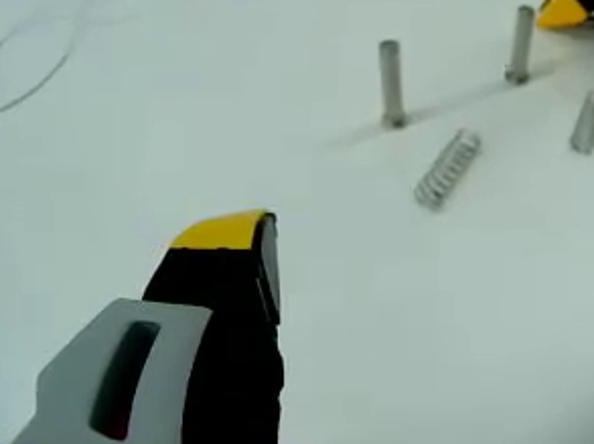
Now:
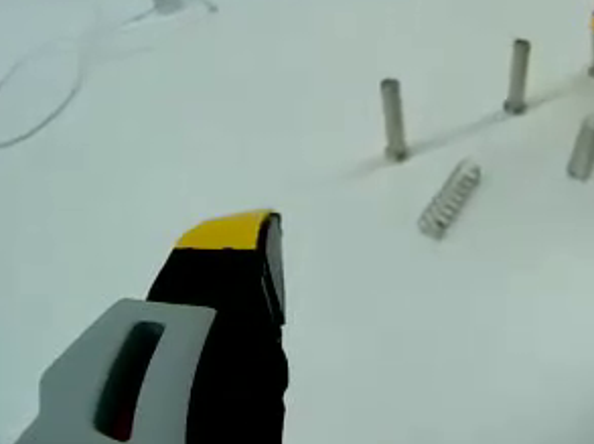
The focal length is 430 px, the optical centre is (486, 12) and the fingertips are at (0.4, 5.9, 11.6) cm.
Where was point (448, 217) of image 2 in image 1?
[445, 188]
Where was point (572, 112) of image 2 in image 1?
[575, 84]
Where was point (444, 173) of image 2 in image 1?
[443, 142]
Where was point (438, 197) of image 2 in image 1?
[436, 166]
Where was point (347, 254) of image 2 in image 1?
[341, 224]
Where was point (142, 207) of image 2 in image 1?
[134, 176]
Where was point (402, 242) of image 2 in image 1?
[397, 212]
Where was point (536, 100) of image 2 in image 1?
[539, 70]
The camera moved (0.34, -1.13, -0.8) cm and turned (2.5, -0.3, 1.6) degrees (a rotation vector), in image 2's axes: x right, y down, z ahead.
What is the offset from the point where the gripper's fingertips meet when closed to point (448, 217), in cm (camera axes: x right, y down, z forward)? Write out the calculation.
Match in image 1: (445, 188)
Lens distortion: too large to triangulate
Depth ≈ 22.2 cm
Right of the camera ≈ -2.2 cm
Down from the camera ≈ 11.6 cm
Offset = (right, down, depth) − fingertips = (-2.2, 11.6, 22.2) − (0.4, 5.9, 11.6) = (-2.6, 5.7, 10.6) cm
Would the fingertips close on that exact spot? no
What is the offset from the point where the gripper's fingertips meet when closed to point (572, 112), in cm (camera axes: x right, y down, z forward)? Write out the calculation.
Match in image 1: (575, 84)
Lens distortion: too large to triangulate
Depth ≈ 31.9 cm
Right of the camera ≈ 6.6 cm
Down from the camera ≈ 7.7 cm
Offset = (right, down, depth) − fingertips = (6.6, 7.7, 31.9) − (0.4, 5.9, 11.6) = (6.2, 1.8, 20.3) cm
Would the fingertips close on that exact spot? no
